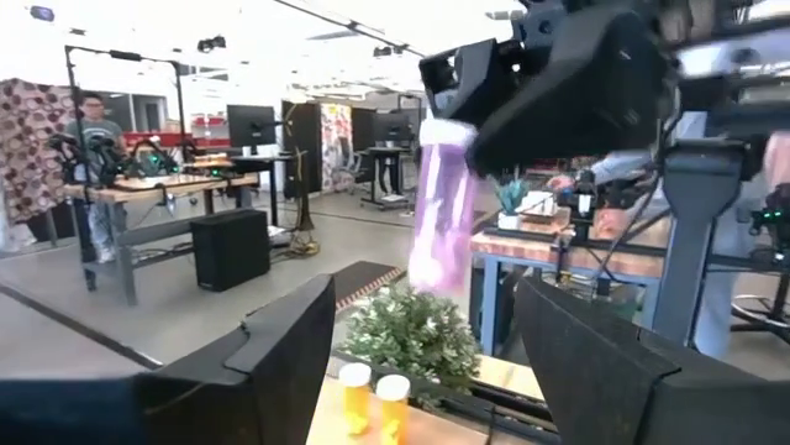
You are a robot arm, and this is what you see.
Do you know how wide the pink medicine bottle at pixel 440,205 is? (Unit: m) 0.015
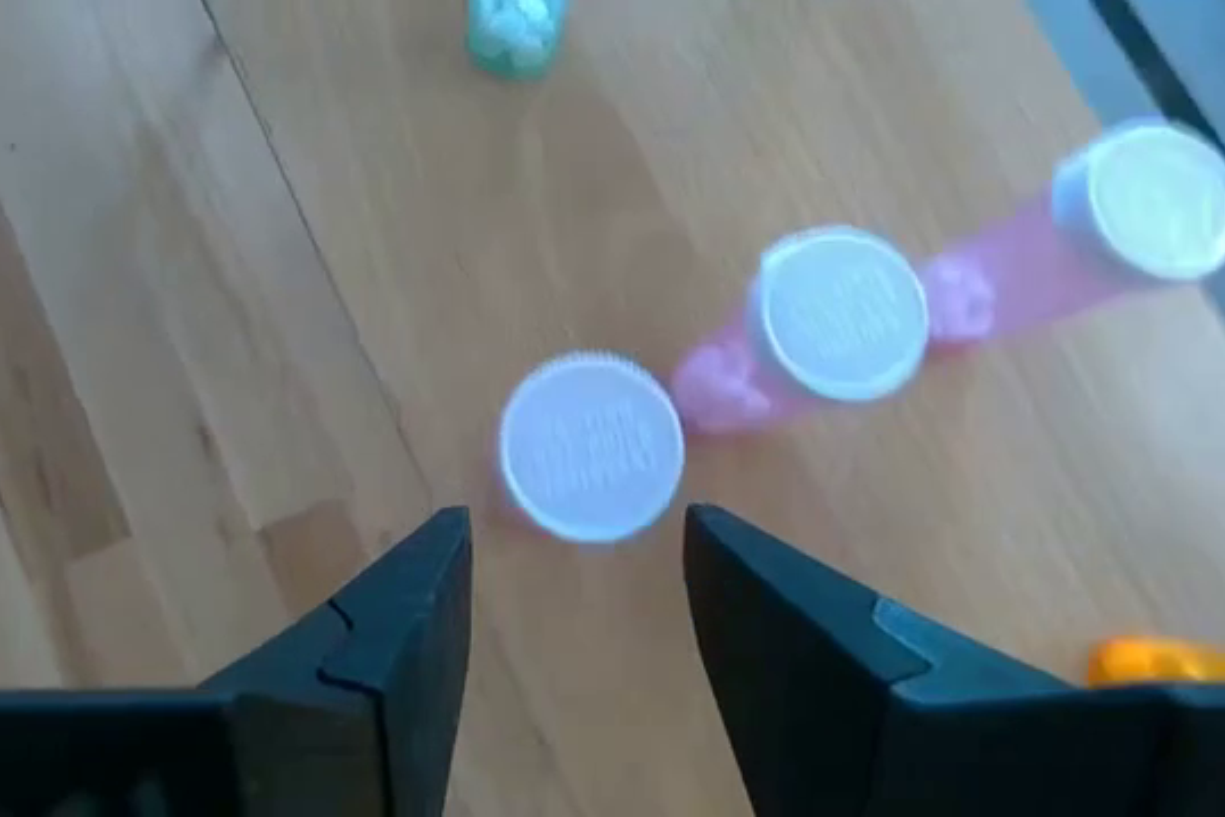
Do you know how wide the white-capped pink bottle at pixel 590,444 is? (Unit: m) 0.028
